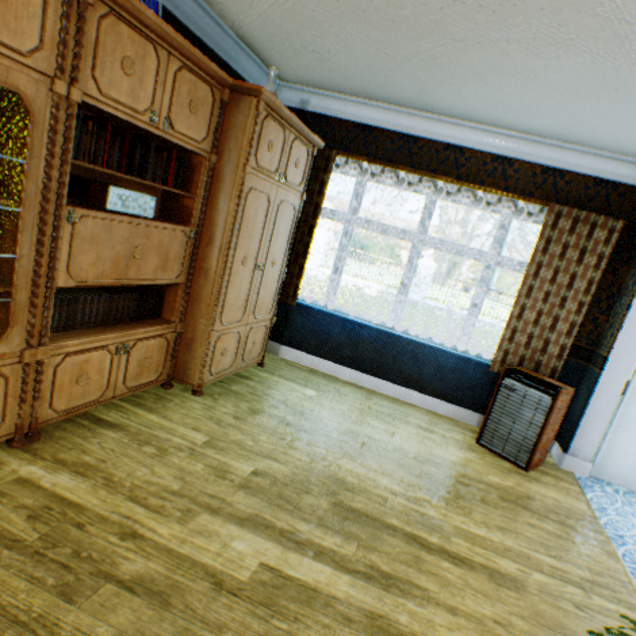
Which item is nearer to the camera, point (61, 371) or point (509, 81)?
point (61, 371)

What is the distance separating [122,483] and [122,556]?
58 centimetres

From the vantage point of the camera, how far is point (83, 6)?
7.58 ft

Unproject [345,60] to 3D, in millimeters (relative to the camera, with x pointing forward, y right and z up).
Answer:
(4087, 268, 2318)

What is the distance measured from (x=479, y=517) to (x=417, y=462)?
0.75 meters

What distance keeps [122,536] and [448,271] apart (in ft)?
247

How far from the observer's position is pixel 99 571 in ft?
6.30

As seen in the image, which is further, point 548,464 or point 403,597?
point 548,464

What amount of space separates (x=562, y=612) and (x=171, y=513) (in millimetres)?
2302

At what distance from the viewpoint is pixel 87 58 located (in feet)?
7.95

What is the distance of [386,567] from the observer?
92.1 inches

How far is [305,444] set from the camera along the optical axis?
354 centimetres

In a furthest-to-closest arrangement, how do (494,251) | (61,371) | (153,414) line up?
(494,251) > (153,414) > (61,371)

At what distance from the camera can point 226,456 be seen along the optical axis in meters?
3.08

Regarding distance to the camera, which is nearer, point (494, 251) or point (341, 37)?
point (341, 37)

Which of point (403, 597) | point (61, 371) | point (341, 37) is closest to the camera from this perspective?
point (403, 597)

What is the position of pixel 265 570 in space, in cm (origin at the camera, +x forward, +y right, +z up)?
(213, -26, -128)

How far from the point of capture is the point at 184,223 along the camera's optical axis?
12.2 ft

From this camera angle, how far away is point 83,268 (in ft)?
9.07

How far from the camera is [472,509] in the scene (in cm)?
317

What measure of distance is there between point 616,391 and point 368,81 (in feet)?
13.1

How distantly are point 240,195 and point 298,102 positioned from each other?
2.32m

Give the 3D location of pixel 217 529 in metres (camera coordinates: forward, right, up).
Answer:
(2.34, -0.55, -1.17)
